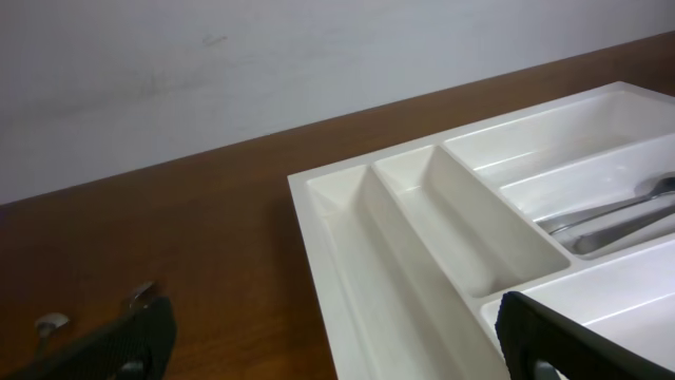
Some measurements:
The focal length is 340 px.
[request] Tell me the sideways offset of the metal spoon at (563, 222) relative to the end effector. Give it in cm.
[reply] 21.1 centimeters to the right.
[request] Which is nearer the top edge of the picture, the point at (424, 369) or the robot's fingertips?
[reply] The robot's fingertips.
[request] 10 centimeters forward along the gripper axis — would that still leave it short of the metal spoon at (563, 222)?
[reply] Yes.
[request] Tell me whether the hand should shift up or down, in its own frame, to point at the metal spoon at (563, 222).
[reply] Down.
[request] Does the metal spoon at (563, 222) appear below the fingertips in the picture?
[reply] No.
